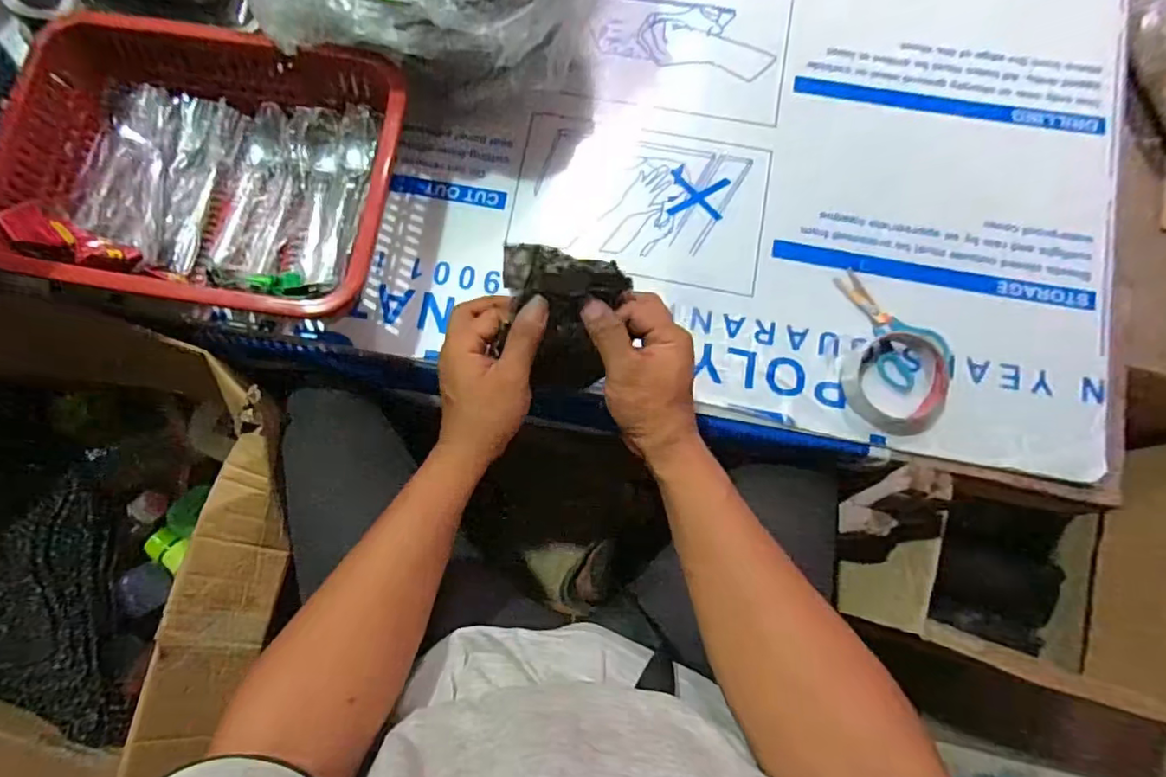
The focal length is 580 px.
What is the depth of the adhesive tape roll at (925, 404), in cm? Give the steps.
Edge pixels: (840, 381), (950, 381)
Actual size ≈ 10.2 cm
Size in the image = 950 − 840 = 110 px
Depth = focal length × actual size / size in the image = 580 × 10.2 / 110 = 53.8 cm
